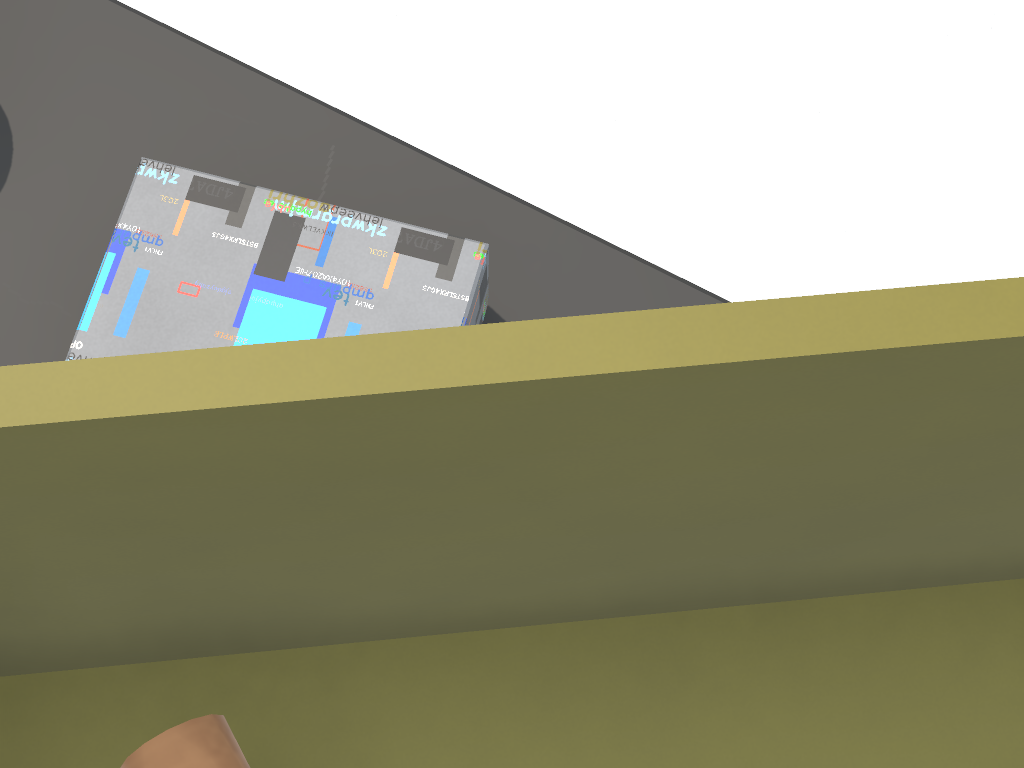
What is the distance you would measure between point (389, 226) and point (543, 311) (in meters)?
0.053

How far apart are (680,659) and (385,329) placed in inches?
4.07

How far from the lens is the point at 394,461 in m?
0.311

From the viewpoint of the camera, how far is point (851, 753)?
1.406ft

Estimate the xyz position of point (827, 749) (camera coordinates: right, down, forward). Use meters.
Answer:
(0.073, 0.084, 0.429)

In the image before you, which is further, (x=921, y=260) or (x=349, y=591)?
(x=921, y=260)

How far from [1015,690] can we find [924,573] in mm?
36

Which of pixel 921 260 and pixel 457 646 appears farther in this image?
pixel 921 260

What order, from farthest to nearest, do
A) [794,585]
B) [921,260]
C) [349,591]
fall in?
1. [921,260]
2. [794,585]
3. [349,591]

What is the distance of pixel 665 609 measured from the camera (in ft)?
1.430

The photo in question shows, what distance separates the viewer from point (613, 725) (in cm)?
43.0

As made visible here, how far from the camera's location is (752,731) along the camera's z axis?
1.411 ft

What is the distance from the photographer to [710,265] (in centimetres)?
137.9

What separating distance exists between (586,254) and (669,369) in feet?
0.637

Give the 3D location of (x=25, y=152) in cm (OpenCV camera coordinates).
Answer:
(-12.6, -6.0, 48.2)

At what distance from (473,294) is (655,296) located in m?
0.061

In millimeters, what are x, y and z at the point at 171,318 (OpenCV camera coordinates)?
(-78, -15, 426)

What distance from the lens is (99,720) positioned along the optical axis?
0.428 meters

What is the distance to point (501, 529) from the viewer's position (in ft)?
1.171

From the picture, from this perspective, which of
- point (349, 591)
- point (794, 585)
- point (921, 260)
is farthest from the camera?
point (921, 260)

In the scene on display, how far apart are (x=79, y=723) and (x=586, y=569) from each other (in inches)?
4.98

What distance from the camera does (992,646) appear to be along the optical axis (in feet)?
1.437

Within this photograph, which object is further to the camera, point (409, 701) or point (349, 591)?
point (409, 701)
